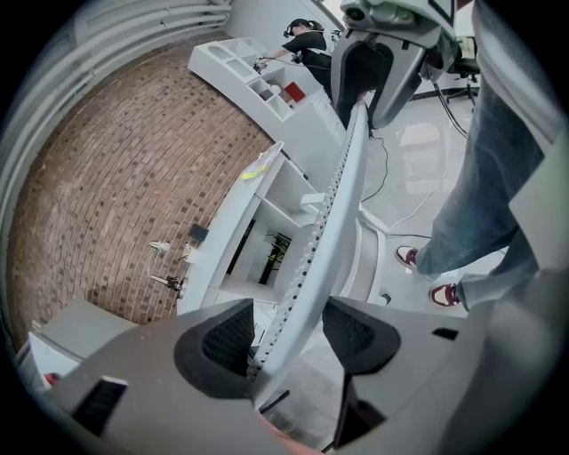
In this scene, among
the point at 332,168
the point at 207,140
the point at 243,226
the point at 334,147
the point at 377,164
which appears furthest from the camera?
the point at 332,168

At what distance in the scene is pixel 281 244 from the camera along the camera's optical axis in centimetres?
135.6

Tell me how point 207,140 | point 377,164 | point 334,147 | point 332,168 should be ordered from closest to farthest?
point 207,140, point 377,164, point 334,147, point 332,168

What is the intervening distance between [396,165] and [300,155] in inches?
38.45

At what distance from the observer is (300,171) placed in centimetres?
165.7

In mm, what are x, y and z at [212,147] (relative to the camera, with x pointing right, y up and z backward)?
(-637, 698, -972)

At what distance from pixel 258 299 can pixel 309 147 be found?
1442 mm

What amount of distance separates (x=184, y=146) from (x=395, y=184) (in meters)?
1.690

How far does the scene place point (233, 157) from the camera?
3.612ft

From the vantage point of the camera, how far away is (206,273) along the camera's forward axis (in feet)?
1.818

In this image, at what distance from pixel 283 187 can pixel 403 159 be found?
3.580ft

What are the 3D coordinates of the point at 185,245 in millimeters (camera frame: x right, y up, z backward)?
(-767, -130, -873)

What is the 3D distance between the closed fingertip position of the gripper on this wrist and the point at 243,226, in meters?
0.556

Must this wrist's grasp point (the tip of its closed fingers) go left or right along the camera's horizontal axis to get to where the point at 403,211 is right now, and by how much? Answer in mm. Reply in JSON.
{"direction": "right", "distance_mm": 784}

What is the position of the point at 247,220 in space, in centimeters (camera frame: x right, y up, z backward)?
(-19.1, 3.8, -64.0)

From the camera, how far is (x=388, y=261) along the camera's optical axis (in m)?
0.693

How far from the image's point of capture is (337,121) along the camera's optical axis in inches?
44.49

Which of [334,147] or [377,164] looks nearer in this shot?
[377,164]

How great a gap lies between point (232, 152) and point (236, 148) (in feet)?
0.213

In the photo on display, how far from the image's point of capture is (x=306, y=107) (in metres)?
0.897

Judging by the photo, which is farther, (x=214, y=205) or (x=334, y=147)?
(x=334, y=147)

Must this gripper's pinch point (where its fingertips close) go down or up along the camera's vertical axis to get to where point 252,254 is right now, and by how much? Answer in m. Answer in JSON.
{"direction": "down", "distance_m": 0.172}

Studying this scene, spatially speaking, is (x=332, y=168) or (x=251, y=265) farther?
(x=332, y=168)

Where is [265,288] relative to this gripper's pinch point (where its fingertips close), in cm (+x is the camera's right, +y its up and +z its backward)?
(-19.6, -47.2, -100.3)

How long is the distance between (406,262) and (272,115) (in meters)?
1.571

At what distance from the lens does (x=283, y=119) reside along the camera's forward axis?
3.542 feet

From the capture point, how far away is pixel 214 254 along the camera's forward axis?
1.925 feet
